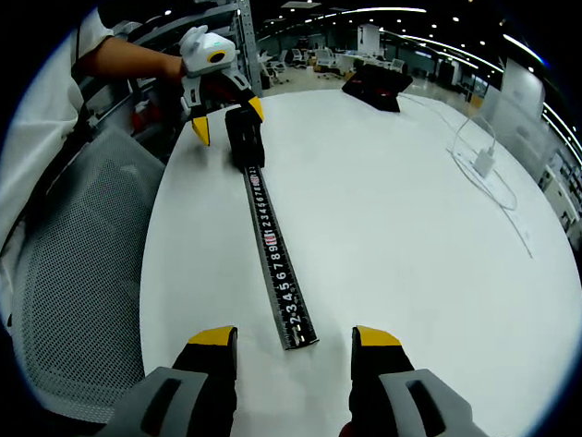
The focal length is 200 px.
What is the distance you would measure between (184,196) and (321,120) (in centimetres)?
30.4

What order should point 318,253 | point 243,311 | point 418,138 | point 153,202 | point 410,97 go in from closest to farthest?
point 243,311
point 318,253
point 153,202
point 418,138
point 410,97

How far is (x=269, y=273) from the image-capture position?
161 mm

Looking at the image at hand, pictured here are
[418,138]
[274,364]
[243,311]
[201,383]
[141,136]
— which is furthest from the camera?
[141,136]

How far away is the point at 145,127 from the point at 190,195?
1.064m

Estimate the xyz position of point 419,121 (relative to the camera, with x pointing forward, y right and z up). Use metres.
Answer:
(0.401, 0.348, 0.272)

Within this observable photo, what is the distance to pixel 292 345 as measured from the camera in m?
0.116

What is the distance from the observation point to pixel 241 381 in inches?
4.37

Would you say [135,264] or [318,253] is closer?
[318,253]

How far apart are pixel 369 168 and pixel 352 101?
34.8 cm

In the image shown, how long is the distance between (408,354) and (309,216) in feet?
0.559

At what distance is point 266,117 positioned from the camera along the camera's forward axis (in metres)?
0.401

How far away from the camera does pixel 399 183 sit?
239mm

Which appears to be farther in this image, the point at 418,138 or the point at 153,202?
the point at 418,138

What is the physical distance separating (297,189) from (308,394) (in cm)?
21.5

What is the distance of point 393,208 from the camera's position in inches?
8.33

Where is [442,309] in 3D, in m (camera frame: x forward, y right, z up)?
(0.130, 0.146, -0.085)

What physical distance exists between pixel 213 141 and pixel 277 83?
11.225 feet

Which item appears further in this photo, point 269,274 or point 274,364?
point 269,274

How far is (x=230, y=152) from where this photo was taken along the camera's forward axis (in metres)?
0.311

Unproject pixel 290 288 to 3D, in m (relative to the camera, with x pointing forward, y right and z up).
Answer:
(0.146, 0.000, -0.055)

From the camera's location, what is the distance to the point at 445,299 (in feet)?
0.445

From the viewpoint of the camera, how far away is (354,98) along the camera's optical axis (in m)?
0.493
